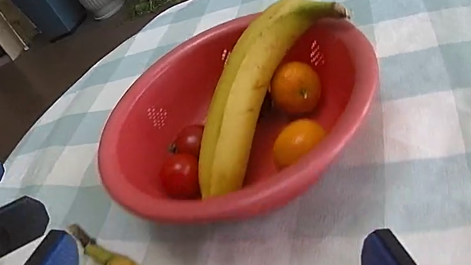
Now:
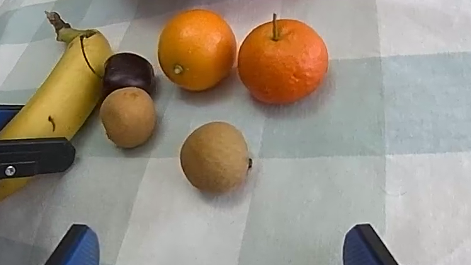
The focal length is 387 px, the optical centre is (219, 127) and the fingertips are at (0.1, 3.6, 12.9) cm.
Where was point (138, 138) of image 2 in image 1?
out of view
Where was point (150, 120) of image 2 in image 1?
out of view
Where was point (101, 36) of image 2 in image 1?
[123, 261]
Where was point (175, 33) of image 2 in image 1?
out of view
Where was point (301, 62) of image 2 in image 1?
out of view
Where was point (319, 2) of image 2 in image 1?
[327, 259]
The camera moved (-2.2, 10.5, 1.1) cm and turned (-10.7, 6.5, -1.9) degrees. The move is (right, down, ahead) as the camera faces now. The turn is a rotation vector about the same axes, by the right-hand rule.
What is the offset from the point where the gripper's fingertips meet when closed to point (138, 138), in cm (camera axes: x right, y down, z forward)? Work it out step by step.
Same point in image 1: out of view, so can't triangulate
Depth by eye ≈ 18.1 cm
Right of the camera = (x − centre x) × depth ÷ focal length = (138 − 219) × 18.1 ÷ 387 = -3.8 cm
Down from the camera = (y − centre y) × depth ÷ focal length = (138 − 127) × 18.1 ÷ 387 = 0.5 cm
Offset = (right, down, depth) − fingertips = (-3.8, 0.5, 18.1) − (0.1, 3.6, 12.9) = (-3.9, -3.1, 5.2) cm
Would the fingertips close on that exact spot? no
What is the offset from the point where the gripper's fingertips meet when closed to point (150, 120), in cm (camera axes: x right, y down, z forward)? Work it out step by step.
Same point in image 1: out of view, so can't triangulate
Depth by eye ≈ 17.9 cm
Right of the camera = (x − centre x) × depth ÷ focal length = (150 − 219) × 17.9 ÷ 387 = -3.2 cm
Down from the camera = (y − centre y) × depth ÷ focal length = (120 − 127) × 17.9 ÷ 387 = -0.3 cm
Offset = (right, down, depth) − fingertips = (-3.2, -0.3, 17.9) − (0.1, 3.6, 12.9) = (-3.3, -3.9, 5.0) cm
Would the fingertips close on that exact spot? no
